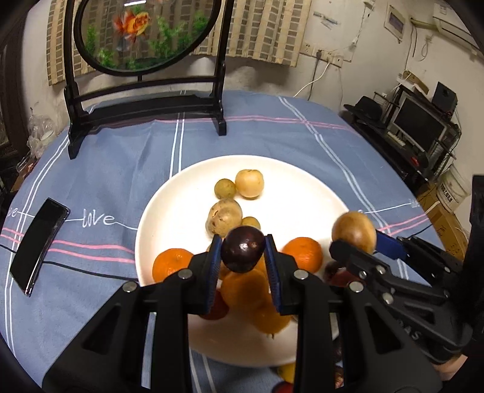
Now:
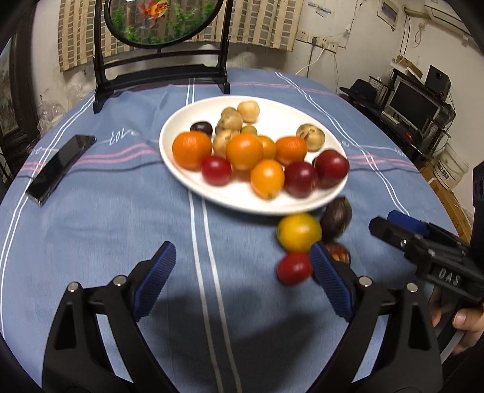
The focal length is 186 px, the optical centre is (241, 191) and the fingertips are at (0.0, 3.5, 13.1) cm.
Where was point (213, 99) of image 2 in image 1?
[204, 162]
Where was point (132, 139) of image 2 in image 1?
[105, 230]
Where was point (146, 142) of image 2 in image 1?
[122, 233]
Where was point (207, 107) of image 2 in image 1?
[197, 176]
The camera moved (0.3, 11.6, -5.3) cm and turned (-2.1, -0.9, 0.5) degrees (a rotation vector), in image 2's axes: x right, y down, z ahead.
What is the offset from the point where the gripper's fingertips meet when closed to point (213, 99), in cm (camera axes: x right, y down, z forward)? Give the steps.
In image 1: (204, 162)
Lens distortion: too large to triangulate
Depth ~ 29.3 cm
Right of the camera ~ -5.0 cm
Down from the camera ~ -16.1 cm
From the fingertips = (right, down, depth) - fingertips = (-5.0, -16.1, 29.3) - (0.0, 3.5, 13.1) = (-5.0, -19.6, 16.2) cm
Between the fingers? no
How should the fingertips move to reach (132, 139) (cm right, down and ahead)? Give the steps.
In image 1: (105, 230)
Lens distortion: too large to triangulate
Depth ~ 22.8 cm
Right of the camera ~ -15.9 cm
Down from the camera ~ -7.6 cm
From the fingertips = (right, down, depth) - fingertips = (-15.9, -7.6, 22.8) - (0.0, 3.5, 13.1) = (-15.9, -11.1, 9.7) cm
Between the fingers? no
